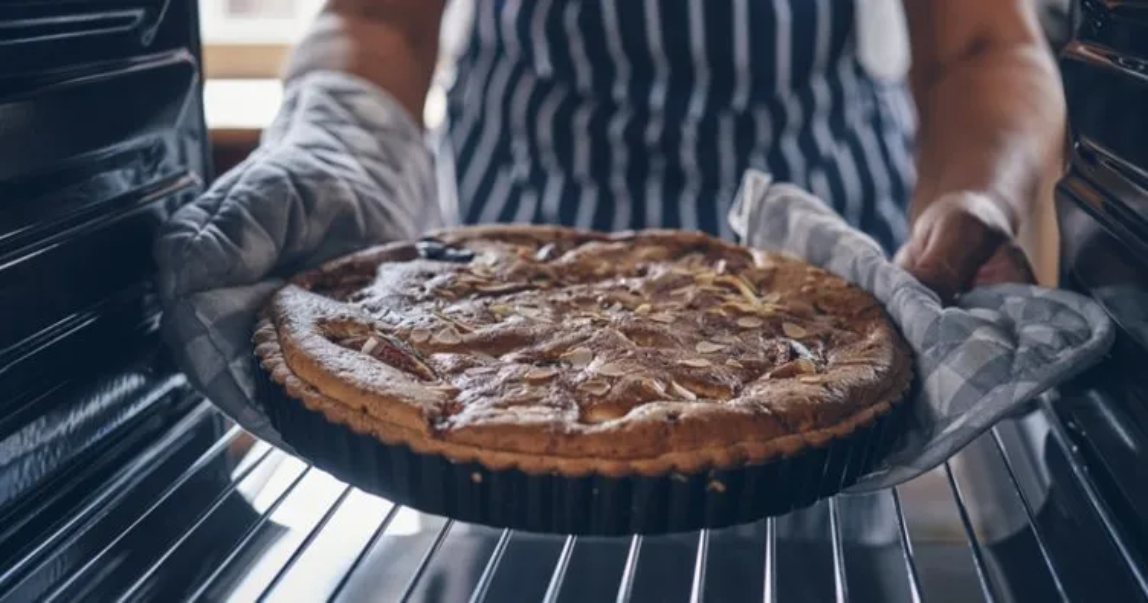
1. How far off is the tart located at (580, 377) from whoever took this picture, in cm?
Roughly 80.0 centimetres from the viewpoint.
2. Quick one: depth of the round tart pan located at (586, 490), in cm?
The depth is 74.3 centimetres.
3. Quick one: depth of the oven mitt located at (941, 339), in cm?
Its depth is about 84.8 centimetres.
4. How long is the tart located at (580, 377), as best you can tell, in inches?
10.8 inches or so.
